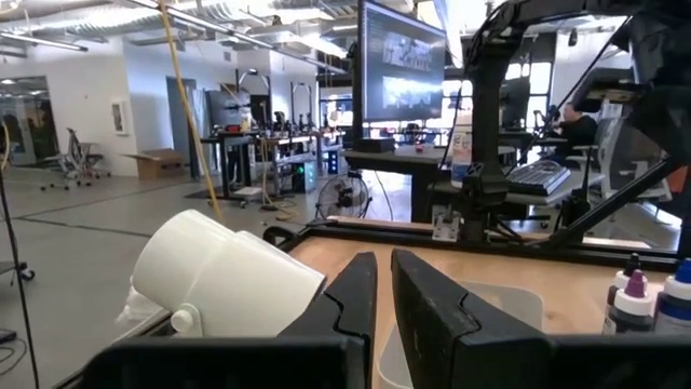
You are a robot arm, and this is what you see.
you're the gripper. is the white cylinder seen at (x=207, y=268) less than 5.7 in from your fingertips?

no

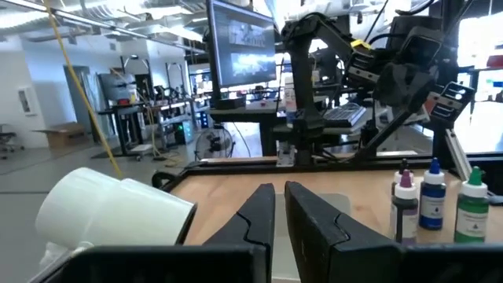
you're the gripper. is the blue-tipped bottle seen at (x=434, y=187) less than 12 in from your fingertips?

no

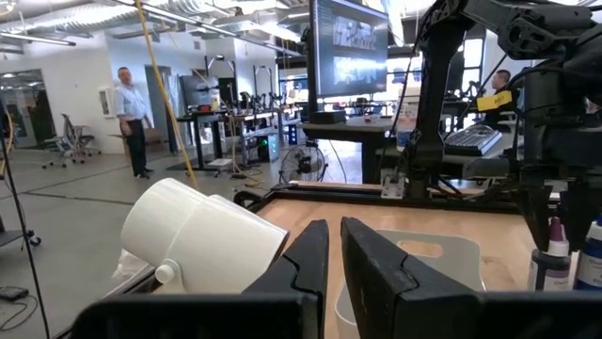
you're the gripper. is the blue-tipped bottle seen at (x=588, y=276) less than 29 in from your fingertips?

yes

